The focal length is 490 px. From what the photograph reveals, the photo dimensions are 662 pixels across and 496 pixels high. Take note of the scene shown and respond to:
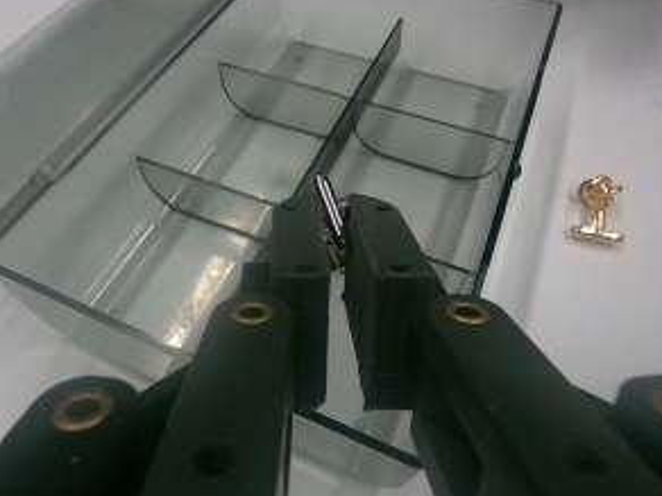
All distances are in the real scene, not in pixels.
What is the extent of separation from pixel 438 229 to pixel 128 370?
11.9 centimetres

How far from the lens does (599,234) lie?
184mm

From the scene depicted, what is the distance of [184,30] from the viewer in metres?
0.18

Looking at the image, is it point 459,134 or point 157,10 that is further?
point 157,10

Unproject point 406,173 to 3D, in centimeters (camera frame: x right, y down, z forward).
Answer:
(3.0, -3.0, 20.1)

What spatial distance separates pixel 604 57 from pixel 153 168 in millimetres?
222

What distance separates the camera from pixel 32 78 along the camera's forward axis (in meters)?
0.24

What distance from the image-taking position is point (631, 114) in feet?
0.74

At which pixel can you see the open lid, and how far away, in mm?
[32, 134], 213 mm

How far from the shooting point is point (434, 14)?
0.21 meters

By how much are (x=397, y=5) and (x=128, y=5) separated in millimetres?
160

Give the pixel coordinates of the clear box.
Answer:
(511, 189)

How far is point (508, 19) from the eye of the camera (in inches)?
7.98

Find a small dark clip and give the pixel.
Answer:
(329,207)

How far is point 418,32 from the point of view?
0.730 ft

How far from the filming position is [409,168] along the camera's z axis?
7.98 inches

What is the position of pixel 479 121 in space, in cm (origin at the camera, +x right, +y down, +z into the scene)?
(6.5, -5.6, 22.0)

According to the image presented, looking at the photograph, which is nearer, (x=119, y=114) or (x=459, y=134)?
(x=119, y=114)

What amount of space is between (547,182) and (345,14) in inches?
4.60

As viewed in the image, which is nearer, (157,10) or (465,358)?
(465,358)
